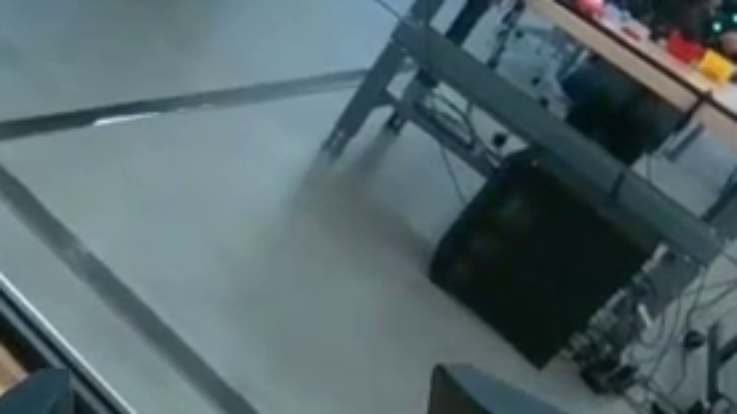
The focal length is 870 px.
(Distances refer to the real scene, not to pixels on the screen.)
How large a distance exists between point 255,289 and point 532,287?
901mm

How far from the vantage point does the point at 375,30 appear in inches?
183.85

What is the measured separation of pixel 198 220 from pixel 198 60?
1078 millimetres

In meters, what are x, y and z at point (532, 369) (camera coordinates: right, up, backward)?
(0.484, -0.500, -2.776)

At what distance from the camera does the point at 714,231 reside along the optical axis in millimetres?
2803

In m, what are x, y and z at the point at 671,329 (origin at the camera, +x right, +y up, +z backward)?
(1.075, -0.455, -3.416)

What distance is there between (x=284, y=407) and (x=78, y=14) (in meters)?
1.800

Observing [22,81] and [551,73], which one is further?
[551,73]

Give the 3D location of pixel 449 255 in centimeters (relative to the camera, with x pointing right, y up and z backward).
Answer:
(24.3, -15.6, -287.4)

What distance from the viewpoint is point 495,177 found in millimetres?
2849

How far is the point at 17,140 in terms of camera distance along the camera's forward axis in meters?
2.220

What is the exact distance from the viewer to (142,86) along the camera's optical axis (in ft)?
9.393

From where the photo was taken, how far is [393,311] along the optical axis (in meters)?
2.594

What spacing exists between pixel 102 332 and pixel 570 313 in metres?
1.460

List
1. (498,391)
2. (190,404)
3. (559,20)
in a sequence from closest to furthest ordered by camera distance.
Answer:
(498,391) < (190,404) < (559,20)

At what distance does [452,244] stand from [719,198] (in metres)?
0.811

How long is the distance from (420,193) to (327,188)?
0.506 metres

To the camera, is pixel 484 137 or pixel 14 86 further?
pixel 484 137

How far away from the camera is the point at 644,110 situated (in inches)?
135.82

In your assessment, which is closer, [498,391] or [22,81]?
[498,391]

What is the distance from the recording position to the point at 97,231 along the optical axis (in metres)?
2.106

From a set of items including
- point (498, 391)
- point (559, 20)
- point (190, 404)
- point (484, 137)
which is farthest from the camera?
point (484, 137)

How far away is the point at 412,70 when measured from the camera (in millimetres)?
3453
